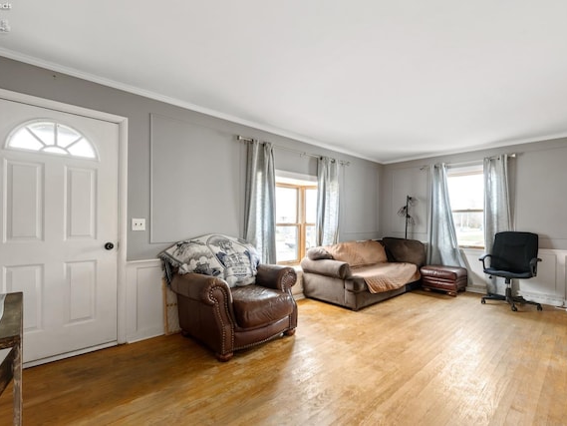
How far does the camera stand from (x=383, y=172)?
244 inches

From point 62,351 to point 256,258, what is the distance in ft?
6.30

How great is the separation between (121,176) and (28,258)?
0.98m

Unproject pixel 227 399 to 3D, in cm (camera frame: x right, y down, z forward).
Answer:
(-37, 125, 198)

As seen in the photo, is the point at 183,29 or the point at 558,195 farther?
the point at 558,195

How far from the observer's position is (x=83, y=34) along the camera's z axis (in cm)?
211

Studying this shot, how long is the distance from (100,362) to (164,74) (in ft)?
8.35

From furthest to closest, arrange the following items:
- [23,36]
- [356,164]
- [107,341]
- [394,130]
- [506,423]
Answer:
[356,164], [394,130], [107,341], [23,36], [506,423]

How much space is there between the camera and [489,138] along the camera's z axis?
4.34 m

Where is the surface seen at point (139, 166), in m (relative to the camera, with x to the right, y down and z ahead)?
(-1.43, -0.47, 2.97)

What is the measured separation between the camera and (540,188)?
4256 millimetres

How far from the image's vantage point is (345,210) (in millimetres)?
5374

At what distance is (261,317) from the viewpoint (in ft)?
8.67

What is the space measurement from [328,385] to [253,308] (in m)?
0.85

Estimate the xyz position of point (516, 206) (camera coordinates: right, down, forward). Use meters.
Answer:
(3.63, -0.11, 4.46)

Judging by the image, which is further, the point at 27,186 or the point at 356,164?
the point at 356,164

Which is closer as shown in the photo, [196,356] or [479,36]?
[479,36]

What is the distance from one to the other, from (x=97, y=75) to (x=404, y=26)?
259 centimetres

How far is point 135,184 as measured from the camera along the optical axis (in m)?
2.95

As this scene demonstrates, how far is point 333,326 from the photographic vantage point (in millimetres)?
3302

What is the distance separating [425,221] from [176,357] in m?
4.78

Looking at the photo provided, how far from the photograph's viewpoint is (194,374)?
2309mm

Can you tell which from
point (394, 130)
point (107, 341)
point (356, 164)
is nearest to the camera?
point (107, 341)
